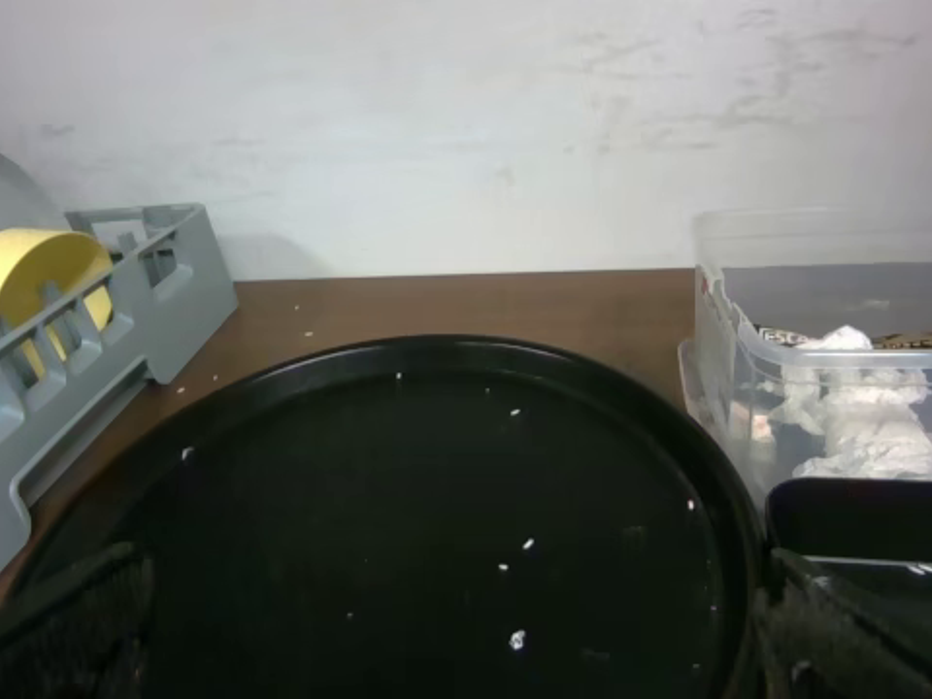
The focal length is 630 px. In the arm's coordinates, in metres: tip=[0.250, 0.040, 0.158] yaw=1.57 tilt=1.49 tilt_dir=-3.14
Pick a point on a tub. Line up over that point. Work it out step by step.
Tub: pixel (882, 369)
Spot straight below the gripper: below the image
Error right in the image ≈ 0.168 m
Error up in the image ≈ 0.151 m
Image right, in the arm's axes = (cos(yaw), sin(yaw)) = (cos(1.57), sin(1.57)) = (0.001, 1.000)
Image up, in the arm's axes = (-sin(yaw), cos(yaw)) = (-1.000, 0.001)
Move = error right * image right + error up * image up = 0.168 * (0.001, 1.000) + 0.151 * (-1.000, 0.001) = (-0.151, 0.168) m
New position = tip + move = (0.250, 0.040) + (-0.151, 0.168) = (0.099, 0.208) m
Length of the move = sqrt((-0.151)^2 + 0.168^2) = 0.226 m
Lined up already (within 0.02 m)? 0.226 >= 0.02, so no
